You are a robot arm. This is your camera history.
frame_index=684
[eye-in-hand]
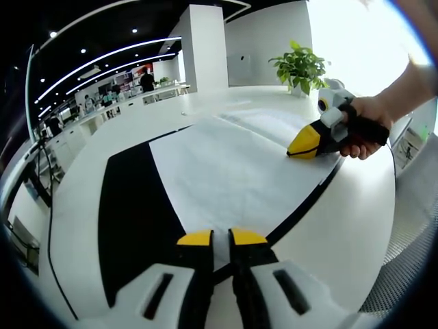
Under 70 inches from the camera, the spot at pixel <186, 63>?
No.

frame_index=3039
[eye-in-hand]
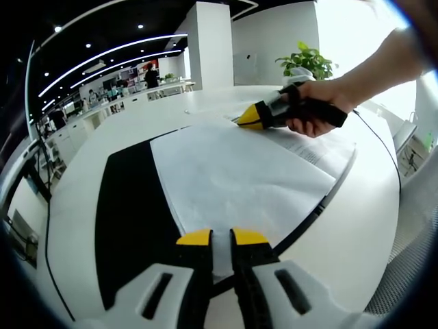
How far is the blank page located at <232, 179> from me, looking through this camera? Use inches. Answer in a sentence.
The blank page located at <232, 179> lies at roughly 6.9 inches from the camera.

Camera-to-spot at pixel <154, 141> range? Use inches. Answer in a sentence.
In this image, the depth of the spot at pixel <154, 141> is roughly 11.4 inches.

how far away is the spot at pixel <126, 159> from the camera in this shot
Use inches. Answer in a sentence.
The camera depth at the spot at pixel <126, 159> is 9.5 inches.

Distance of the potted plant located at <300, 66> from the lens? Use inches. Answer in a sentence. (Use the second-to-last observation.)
The z-distance from the camera to the potted plant located at <300, 66> is 23.0 inches.

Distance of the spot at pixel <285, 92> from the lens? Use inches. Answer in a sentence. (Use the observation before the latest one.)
The distance from the camera to the spot at pixel <285, 92> comes out to 33.6 inches.

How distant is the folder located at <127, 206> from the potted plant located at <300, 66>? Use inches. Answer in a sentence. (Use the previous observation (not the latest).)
Taking depth into account, the potted plant located at <300, 66> and the folder located at <127, 206> are 37.0 inches apart.

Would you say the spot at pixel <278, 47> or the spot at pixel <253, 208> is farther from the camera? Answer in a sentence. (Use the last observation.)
Given the spot at pixel <278, 47> and the spot at pixel <253, 208>, the farther one from the lens is the spot at pixel <278, 47>.

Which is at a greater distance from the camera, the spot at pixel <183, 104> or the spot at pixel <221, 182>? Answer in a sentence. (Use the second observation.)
Of the spot at pixel <183, 104> and the spot at pixel <221, 182>, the one sitting further away is the spot at pixel <183, 104>.

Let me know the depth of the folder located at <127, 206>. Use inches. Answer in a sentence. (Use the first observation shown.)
The folder located at <127, 206> has a depth from the camera of 6.0 inches.

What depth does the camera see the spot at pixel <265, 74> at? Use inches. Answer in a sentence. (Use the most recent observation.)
The spot at pixel <265, 74> sits 100.6 inches from the camera.

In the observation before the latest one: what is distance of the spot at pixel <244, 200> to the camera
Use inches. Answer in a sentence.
Relative to the camera, the spot at pixel <244, 200> sits at a depth of 5.9 inches.

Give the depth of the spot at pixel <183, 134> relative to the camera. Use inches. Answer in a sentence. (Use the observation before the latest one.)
From where the picture was taken, the spot at pixel <183, 134> is about 12.1 inches away.

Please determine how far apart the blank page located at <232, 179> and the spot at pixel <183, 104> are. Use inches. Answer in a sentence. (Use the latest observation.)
In the real scene, the blank page located at <232, 179> and the spot at pixel <183, 104> are separated by 19.9 inches, point to point.

